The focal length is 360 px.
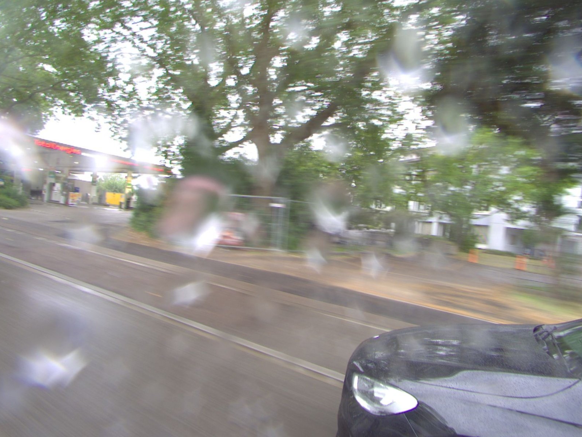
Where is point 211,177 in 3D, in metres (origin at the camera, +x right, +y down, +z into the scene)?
(-3.47, -1.74, 15.78)

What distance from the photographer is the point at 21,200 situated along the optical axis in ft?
81.4

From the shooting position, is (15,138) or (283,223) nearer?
(283,223)

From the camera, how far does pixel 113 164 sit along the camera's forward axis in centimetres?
4109

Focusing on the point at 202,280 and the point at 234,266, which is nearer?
the point at 202,280

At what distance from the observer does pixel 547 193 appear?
8.40 meters

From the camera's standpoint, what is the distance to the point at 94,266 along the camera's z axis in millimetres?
7999

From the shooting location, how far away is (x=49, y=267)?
7.54 meters

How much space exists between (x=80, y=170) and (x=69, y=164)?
8.64m

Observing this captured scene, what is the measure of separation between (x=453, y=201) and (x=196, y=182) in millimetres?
15411

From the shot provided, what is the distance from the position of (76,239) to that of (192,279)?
7.13 meters

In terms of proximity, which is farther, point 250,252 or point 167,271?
point 250,252

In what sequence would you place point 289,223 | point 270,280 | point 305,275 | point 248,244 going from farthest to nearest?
point 289,223 → point 248,244 → point 305,275 → point 270,280

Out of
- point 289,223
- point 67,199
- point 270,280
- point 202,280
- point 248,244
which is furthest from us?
point 67,199

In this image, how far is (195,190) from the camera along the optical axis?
14.1m

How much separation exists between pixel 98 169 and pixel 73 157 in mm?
10673

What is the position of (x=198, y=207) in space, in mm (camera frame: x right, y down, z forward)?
(-3954, -454, 15382)

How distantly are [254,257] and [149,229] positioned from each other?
23.3ft

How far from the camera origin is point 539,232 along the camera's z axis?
9.14 meters

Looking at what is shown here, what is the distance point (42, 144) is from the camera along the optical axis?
33.2 meters

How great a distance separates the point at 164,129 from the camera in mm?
20866

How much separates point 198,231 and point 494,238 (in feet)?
114

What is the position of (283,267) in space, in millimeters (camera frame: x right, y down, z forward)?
(-208, 1319, 9932)
